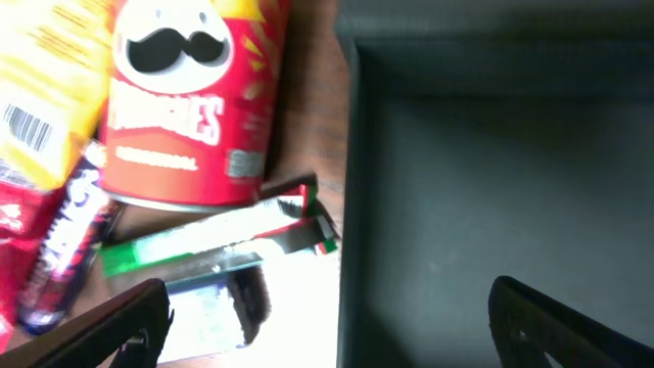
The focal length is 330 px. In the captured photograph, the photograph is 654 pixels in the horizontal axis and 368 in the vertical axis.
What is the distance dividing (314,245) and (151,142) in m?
0.09

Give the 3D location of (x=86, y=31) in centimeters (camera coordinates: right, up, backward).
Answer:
(-10.7, 6.8, -14.8)

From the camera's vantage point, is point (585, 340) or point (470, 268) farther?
point (470, 268)

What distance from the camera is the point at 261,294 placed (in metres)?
0.19

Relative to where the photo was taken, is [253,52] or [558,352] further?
[253,52]

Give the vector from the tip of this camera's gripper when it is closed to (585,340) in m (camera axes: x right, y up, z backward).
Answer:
(0.048, 0.006, 0.034)

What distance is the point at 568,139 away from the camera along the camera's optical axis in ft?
0.50

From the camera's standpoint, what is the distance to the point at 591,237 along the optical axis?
155 millimetres

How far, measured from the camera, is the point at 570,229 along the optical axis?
15.6 centimetres

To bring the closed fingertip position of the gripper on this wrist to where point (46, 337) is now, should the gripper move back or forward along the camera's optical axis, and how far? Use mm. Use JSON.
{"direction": "back", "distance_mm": 32}

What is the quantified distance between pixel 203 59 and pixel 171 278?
118mm

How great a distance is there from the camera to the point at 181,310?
0.17m

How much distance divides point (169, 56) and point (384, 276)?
0.14 meters

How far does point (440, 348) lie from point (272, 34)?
0.568ft

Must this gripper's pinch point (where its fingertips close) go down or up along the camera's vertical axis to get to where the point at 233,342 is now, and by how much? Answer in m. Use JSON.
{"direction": "down", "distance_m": 0.047}

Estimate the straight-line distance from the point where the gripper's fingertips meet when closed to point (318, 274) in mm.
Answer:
87

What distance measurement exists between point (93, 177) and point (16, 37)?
7.1 centimetres

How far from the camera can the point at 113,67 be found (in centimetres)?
12.2

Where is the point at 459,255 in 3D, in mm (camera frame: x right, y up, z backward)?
(68, -37, -167)

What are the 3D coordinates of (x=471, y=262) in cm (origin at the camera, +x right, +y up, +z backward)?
(7.4, -4.0, -16.6)

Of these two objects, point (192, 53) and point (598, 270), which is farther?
point (598, 270)

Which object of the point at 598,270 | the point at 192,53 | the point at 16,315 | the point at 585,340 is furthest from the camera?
the point at 16,315

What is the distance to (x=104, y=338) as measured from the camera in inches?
2.76

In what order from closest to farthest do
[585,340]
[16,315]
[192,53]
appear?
[585,340] < [192,53] < [16,315]

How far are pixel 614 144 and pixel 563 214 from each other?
3.8 cm

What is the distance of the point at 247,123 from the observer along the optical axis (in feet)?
0.44

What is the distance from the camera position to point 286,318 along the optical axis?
18.6 centimetres
